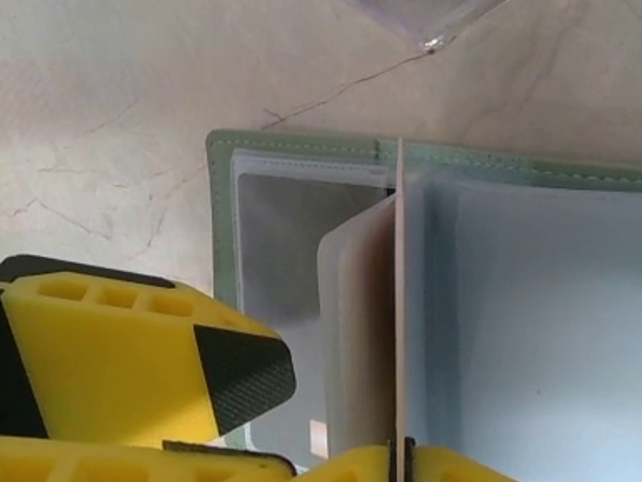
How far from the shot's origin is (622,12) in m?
0.117

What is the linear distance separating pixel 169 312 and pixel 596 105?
106mm

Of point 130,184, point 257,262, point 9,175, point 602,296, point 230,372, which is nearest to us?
point 602,296

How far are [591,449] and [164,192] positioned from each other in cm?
16.2

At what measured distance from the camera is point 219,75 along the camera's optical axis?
0.200 metres

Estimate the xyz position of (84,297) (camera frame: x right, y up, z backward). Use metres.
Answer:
(-0.052, -0.013, -0.152)

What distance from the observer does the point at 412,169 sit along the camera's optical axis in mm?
158

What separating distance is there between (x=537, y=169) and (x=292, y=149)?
0.242ft

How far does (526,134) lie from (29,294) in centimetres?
11.1

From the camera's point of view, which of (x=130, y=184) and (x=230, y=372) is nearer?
(x=230, y=372)

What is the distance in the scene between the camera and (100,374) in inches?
5.90

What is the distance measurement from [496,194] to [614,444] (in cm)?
6.0

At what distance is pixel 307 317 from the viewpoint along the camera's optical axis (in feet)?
0.628

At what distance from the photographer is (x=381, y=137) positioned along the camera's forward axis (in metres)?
0.164

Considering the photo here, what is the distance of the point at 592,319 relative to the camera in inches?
5.25

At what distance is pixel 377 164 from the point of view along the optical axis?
0.165 m

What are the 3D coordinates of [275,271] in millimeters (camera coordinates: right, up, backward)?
(-13, -9, -198)

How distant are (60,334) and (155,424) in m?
0.030

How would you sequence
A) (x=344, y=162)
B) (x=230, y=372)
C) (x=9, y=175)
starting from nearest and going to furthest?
(x=230, y=372) → (x=344, y=162) → (x=9, y=175)

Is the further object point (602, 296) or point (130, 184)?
point (130, 184)

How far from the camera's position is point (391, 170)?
0.533 ft

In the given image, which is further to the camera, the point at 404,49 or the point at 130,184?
the point at 130,184

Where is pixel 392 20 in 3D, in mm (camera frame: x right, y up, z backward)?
(17, 52, -152)
